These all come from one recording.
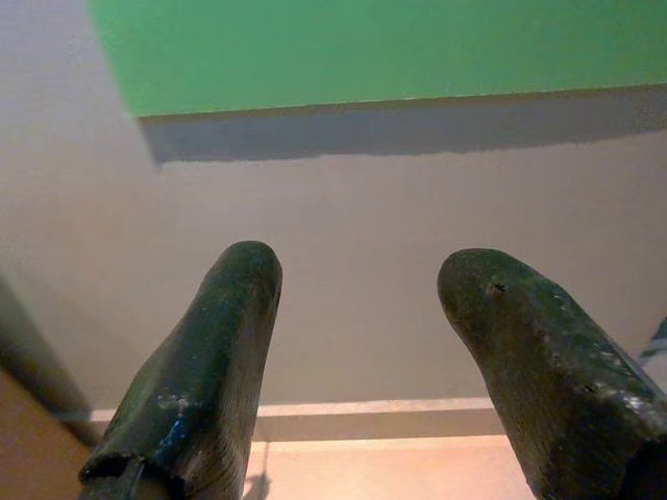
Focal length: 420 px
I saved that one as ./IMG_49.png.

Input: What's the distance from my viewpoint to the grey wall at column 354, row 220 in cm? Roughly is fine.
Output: About 47 centimetres
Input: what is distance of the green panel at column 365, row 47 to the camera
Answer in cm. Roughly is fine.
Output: About 36 centimetres
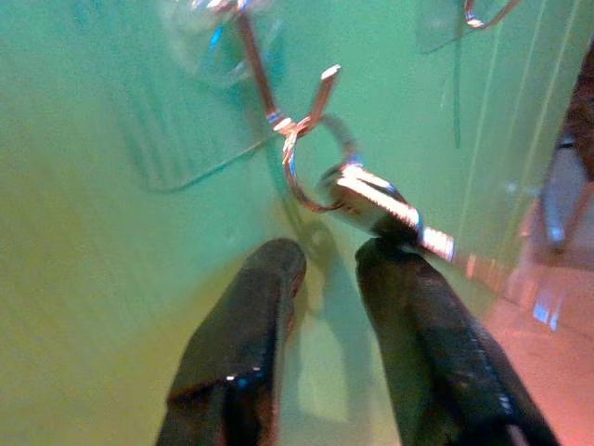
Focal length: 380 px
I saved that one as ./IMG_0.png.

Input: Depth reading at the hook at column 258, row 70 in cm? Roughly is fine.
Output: About 9 centimetres
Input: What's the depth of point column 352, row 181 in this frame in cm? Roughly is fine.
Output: About 9 centimetres
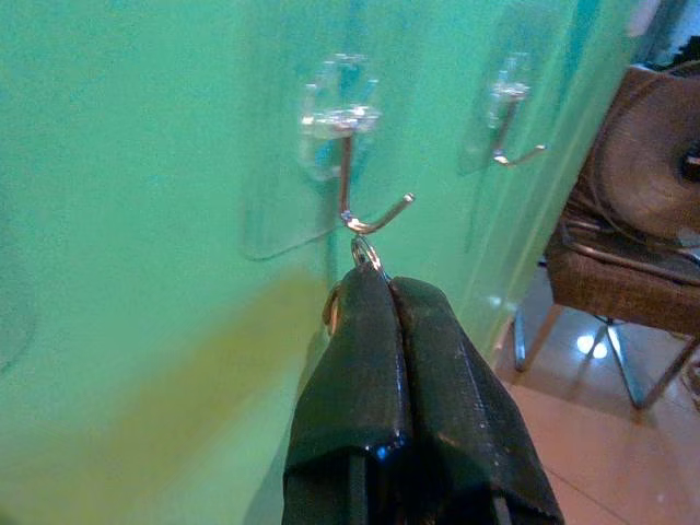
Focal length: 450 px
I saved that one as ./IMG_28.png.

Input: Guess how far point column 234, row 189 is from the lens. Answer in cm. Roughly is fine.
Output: About 8 centimetres
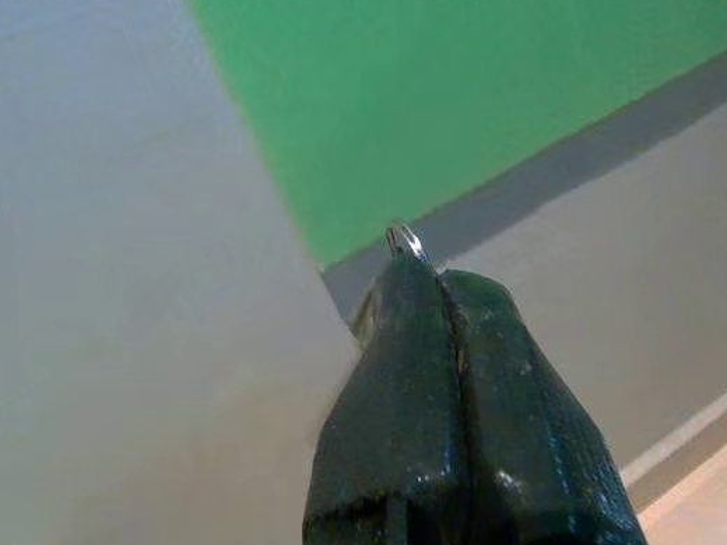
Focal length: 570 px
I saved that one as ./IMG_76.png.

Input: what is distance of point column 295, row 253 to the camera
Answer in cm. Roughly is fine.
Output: About 34 centimetres
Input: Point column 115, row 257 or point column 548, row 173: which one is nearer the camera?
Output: Point column 115, row 257
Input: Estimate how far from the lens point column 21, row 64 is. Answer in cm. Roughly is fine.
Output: About 24 centimetres
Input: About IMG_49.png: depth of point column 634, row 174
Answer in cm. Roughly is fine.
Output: About 43 centimetres
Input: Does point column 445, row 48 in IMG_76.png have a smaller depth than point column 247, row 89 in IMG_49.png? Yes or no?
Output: Yes
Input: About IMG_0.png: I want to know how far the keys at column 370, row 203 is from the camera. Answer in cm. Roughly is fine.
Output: About 9 centimetres
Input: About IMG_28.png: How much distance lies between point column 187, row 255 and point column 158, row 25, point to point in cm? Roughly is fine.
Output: About 4 centimetres
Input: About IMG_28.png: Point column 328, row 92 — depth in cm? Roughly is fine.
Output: About 9 centimetres
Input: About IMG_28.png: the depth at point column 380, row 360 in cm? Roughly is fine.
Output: About 7 centimetres
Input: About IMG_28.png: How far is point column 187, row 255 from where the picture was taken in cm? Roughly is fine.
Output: About 8 centimetres
